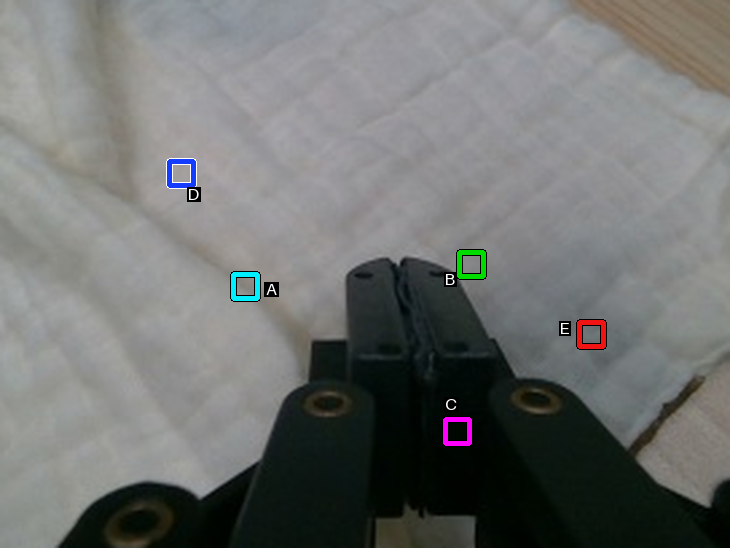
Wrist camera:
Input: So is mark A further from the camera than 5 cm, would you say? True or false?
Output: true
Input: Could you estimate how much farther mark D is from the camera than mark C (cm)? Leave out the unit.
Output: 5.5
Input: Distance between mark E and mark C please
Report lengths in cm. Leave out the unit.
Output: 5.0
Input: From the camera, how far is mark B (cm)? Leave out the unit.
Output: 12.0
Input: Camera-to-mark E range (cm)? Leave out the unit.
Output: 11.4
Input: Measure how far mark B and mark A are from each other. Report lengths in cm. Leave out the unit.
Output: 4.7
